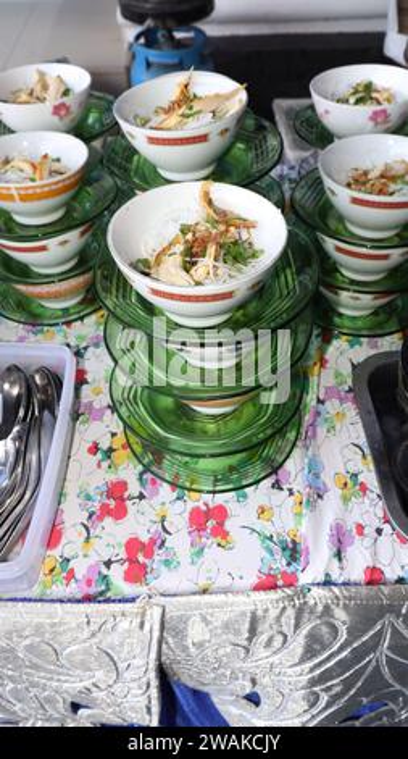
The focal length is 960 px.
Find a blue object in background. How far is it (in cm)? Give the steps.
Position in the image: (168, 54)
Edge pixels: (133, 58), (207, 46)
Span in the image = √((207 − 133)² + (58 − 46)²) = 75 px
Actual span ≈ 8.8 cm
Depth = focal length × actual span ÷ span in the image = 960 × 8.8 ÷ 75 = 112.6 cm
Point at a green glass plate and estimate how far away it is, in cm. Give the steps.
Position in the image: (249, 315)
Edge pixels: (104, 304), (316, 285)
Span in the image = √((316 − 104)² + (304 − 285)²) = 213 px
Actual span ≈ 17.7 cm
Depth = focal length × actual span ÷ span in the image = 960 × 17.7 ÷ 213 = 79.8 cm
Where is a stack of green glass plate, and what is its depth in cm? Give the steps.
Position in the image: (212, 378)
Edge pixels: (154, 472), (302, 233)
Span in the image = √((302 − 154)² + (472 − 233)²) = 281 px
Actual span ≈ 22.9 cm
Depth = focal length × actual span ÷ span in the image = 960 × 22.9 ÷ 281 = 78.2 cm
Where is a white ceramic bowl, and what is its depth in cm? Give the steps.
Position in the image: (189, 209)
Edge pixels: (108, 241), (279, 254)
Span in the image = √((279 − 108)² + (254 − 241)²) = 171 px
Actual span ≈ 13.8 cm
Depth = focal length × actual span ÷ span in the image = 960 × 13.8 ÷ 171 = 77.5 cm
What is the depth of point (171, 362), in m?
0.78
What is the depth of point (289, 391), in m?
0.81
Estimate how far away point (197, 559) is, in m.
0.73
